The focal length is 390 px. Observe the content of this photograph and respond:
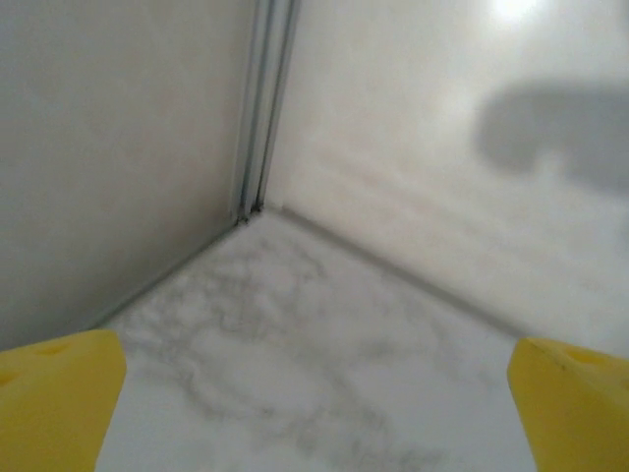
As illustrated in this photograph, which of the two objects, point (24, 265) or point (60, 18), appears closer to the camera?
point (60, 18)

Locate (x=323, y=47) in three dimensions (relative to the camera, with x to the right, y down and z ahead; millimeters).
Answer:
(12, -203, 416)

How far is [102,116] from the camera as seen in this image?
0.288m

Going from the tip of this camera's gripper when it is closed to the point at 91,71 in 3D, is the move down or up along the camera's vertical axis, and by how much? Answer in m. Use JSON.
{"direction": "up", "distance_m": 0.142}

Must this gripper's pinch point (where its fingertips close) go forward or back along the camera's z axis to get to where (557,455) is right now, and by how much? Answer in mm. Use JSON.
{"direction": "back", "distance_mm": 19}

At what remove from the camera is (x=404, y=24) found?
0.368 metres

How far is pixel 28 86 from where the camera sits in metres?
0.231

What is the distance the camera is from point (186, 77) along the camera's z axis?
347 millimetres

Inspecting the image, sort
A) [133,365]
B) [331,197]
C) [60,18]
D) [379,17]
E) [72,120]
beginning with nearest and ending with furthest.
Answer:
[60,18] → [72,120] → [133,365] → [379,17] → [331,197]

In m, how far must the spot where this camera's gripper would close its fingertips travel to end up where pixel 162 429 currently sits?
0.242

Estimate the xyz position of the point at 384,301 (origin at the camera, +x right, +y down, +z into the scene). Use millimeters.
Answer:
(80, 75, 433)

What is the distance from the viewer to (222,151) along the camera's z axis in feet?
1.506

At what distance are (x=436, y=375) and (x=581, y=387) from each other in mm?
326

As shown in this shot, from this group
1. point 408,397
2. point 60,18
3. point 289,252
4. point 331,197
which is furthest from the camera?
point 331,197

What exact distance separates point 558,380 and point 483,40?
35.0 cm

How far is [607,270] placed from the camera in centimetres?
37.9

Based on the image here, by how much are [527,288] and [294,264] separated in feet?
0.865

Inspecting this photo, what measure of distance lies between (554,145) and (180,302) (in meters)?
0.381

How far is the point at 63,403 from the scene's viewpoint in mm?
74

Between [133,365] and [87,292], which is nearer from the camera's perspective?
[133,365]

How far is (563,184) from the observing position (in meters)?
0.363

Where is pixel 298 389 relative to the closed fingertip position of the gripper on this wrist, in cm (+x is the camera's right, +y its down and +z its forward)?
(-1.4, 10.3, 23.1)

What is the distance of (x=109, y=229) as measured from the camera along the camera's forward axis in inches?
13.78

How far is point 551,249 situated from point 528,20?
22.0 centimetres

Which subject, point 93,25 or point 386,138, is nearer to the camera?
point 93,25

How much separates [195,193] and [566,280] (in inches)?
16.50

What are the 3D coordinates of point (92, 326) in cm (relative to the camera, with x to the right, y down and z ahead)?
(-19.7, 8.3, 34.1)
